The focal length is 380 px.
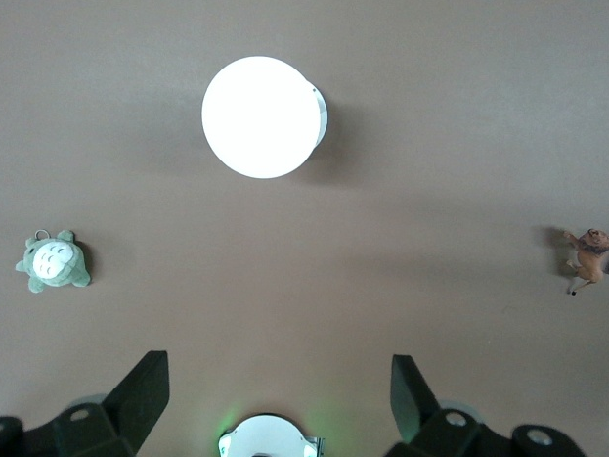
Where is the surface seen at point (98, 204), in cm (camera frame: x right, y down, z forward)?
(-34.4, -4.1, 62.8)

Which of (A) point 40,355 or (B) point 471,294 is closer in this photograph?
(B) point 471,294

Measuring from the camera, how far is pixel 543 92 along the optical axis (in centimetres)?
56.1

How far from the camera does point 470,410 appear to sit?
2.277ft

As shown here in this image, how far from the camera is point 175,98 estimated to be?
22.97 inches

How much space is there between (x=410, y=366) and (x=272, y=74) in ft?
1.007

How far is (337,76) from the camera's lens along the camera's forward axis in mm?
568

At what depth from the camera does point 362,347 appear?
671 mm

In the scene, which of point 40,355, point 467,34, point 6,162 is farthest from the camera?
point 40,355

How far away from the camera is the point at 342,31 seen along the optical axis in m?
0.553

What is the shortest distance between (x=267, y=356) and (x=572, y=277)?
0.539 m

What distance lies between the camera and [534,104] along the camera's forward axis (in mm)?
566

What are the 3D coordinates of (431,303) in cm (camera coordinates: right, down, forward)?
(21.8, 12.9, 64.7)

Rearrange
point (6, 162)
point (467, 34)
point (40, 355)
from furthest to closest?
1. point (40, 355)
2. point (6, 162)
3. point (467, 34)

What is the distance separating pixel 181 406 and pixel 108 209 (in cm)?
39.2

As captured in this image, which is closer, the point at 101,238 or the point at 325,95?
the point at 325,95

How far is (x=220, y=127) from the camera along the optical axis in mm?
364

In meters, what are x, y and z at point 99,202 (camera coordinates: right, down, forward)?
(-0.342, -0.044, 0.627)

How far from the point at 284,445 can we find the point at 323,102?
60.1 cm

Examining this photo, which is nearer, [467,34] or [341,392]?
[467,34]

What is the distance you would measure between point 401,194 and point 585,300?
0.368 metres

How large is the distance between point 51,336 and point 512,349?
2.744 feet

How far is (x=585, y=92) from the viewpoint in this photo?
0.559m
